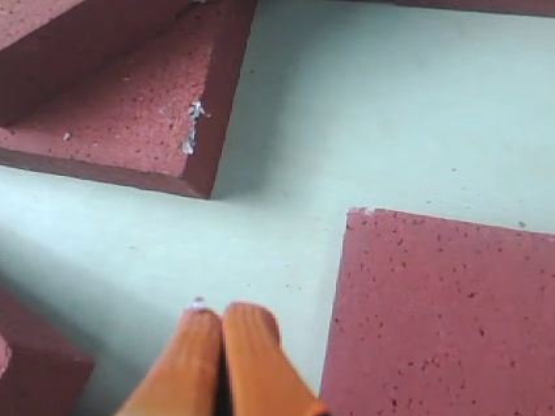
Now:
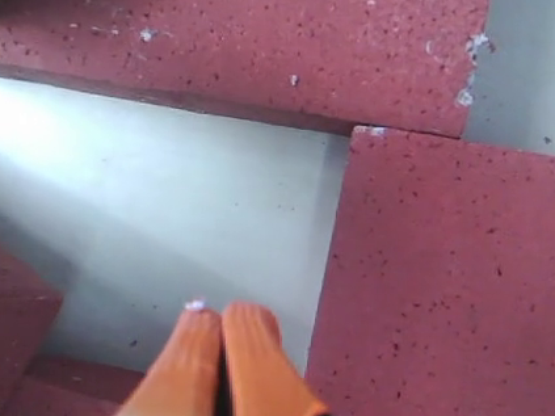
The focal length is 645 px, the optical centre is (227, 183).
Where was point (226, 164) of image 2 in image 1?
[240, 249]
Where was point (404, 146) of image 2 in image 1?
[392, 223]
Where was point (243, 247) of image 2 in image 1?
hidden
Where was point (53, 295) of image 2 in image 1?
[86, 358]
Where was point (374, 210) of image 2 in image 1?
[369, 279]
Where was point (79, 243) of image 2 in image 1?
[106, 323]
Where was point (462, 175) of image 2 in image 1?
[443, 247]
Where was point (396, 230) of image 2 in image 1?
[389, 296]
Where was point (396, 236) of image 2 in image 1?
[390, 302]
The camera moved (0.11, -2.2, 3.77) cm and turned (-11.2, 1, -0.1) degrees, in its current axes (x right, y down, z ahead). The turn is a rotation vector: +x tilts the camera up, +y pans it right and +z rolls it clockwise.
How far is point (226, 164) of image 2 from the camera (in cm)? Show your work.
In image 1: (240, 249)
Lens distortion: small
Without the rotation = (240, 249) rotated by (11.2, -1, 0.1) degrees = (229, 123)
Disparity in y = 123 - 164 = -41 px
Pixels from centre = 123 - 183 = -60 px
Depth = (focal length * move down - pixels from centre * move ahead) / disparity = (645 * (-2.2) - (-60) * 3.77) / (-41) = (-1419 - (-226.2)) / (-41) = -1192.8 / (-41) = 29.1 cm
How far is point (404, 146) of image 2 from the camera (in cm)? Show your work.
In image 1: (392, 223)
Lens distortion: small
Without the rotation = (392, 223) rotated by (11.2, -1, 0.1) degrees = (381, 97)
Disparity in y = 97 - 146 = -49 px
Pixels from centre = 97 - 183 = -86 px
Depth = (focal length * move down - pixels from centre * move ahead) / disparity = (645 * (-2.2) - (-86) * 3.77) / (-49) = (-1419 - (-324.22)) / (-49) = -1094.78 / (-49) = 22.3 cm
